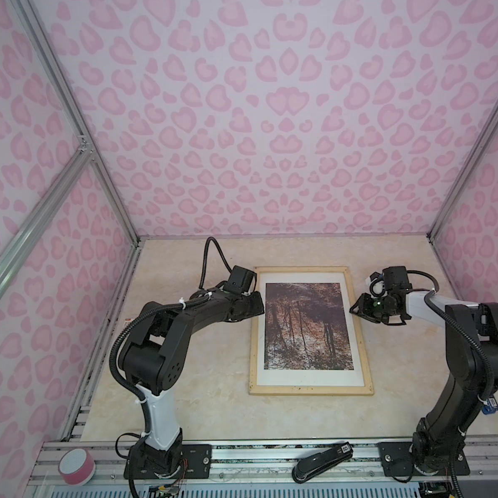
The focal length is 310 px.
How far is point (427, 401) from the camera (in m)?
0.84
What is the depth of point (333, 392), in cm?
84.0
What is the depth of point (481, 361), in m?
0.49
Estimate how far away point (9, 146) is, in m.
0.69
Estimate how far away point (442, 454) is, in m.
0.66
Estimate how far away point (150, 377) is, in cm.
50.1
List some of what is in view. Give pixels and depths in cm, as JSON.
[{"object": "aluminium mounting rail", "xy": [66, 467], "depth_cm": 68.9}, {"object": "pink white tape roll", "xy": [77, 466], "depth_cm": 69.1}, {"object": "black stapler", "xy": [311, 465], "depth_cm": 69.5}]
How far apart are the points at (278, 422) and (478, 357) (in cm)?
51.6
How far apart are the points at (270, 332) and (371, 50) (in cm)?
81.0
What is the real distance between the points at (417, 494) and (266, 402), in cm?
39.6
